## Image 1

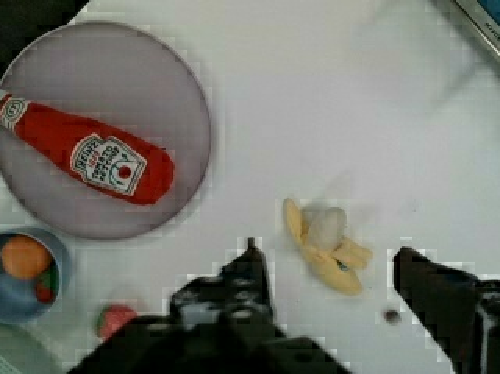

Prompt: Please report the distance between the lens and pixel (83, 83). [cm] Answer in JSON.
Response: {"result_cm": 57.2}

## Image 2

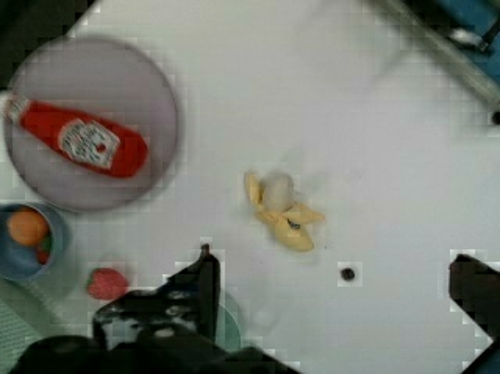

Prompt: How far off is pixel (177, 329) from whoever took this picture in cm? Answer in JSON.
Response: {"result_cm": 10.3}

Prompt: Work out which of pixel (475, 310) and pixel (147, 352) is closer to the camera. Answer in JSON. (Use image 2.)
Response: {"result": "pixel (147, 352)"}

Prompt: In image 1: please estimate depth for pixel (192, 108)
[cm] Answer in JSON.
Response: {"result_cm": 57.9}

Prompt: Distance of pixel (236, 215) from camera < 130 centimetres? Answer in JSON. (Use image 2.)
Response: {"result": true}

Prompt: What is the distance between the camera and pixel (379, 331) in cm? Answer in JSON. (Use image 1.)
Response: {"result_cm": 57.6}

